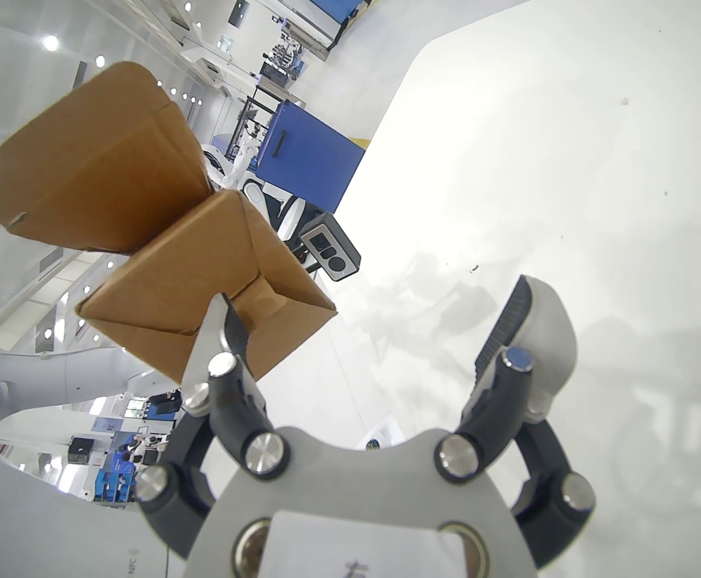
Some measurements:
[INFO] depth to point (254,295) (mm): 135
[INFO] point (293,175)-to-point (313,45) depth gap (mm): 3209
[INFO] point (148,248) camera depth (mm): 111
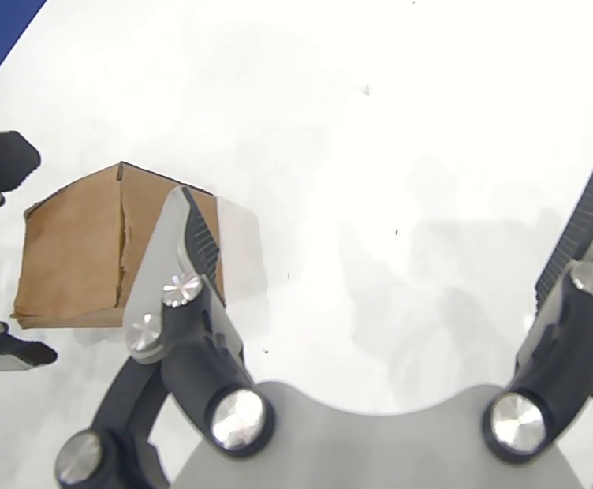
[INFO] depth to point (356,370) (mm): 231
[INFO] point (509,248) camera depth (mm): 197
